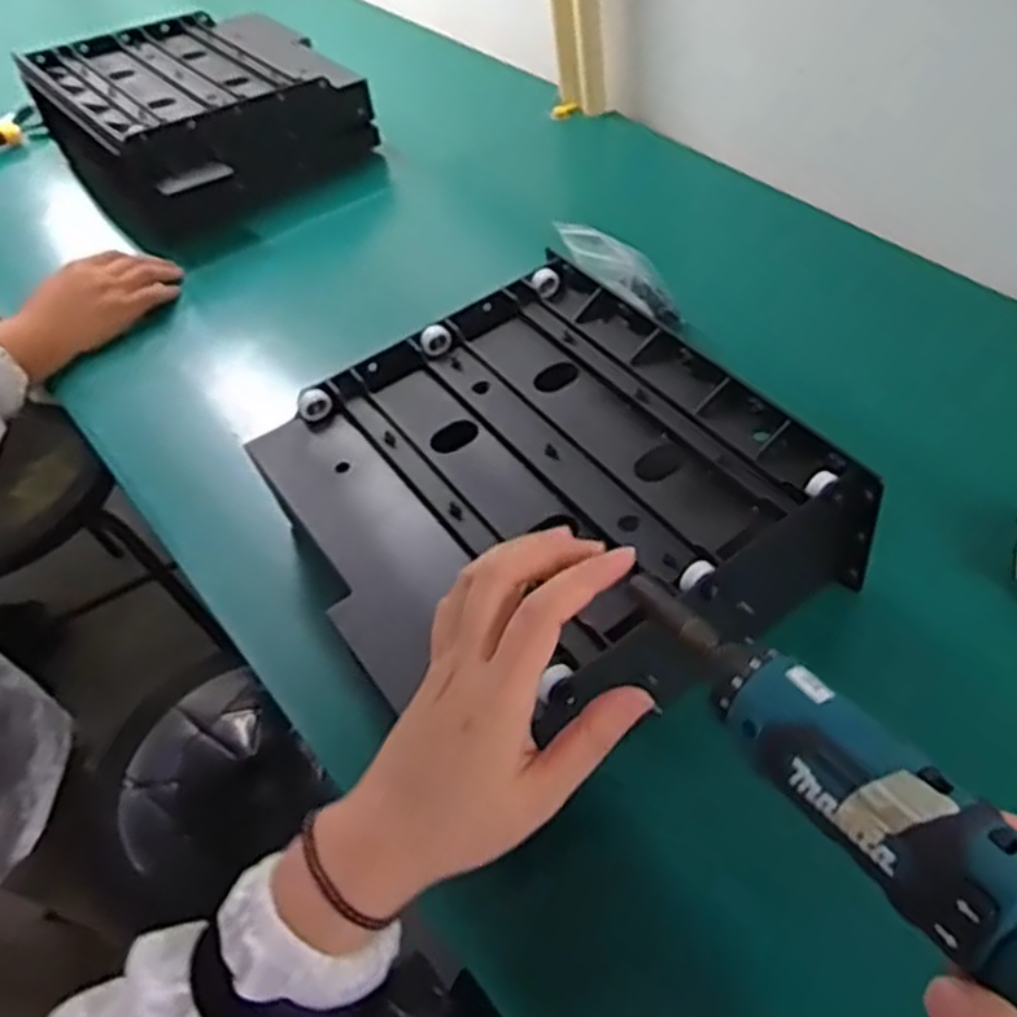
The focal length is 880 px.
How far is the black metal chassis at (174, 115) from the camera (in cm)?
103.6
